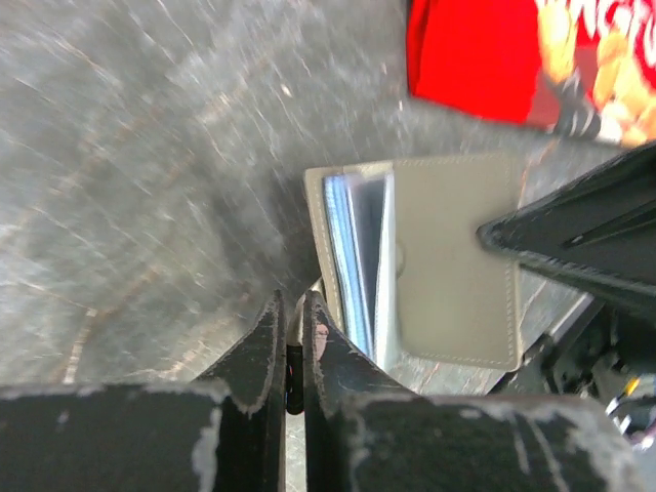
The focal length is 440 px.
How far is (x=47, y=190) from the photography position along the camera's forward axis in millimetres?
167

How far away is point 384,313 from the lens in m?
0.189

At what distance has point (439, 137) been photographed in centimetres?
29.2

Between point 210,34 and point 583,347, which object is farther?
point 583,347

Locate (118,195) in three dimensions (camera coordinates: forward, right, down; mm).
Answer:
(181, -88, -21)

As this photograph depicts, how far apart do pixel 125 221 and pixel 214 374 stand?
0.411ft

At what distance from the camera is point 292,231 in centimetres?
22.6

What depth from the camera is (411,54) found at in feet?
0.909

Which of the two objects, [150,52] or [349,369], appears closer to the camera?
[349,369]

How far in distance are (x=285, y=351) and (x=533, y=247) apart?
14.3 cm

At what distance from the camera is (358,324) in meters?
0.174

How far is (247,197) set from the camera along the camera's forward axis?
0.700ft

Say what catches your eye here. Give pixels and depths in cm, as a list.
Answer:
- card holder (455, 277): 20.9 cm

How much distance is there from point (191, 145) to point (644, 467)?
1.504 feet

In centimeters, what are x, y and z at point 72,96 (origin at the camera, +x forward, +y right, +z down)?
(17.4, -10.4, -6.1)

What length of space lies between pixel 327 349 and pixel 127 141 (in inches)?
5.55

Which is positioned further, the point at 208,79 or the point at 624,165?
the point at 208,79

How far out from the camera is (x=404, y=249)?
0.212 m
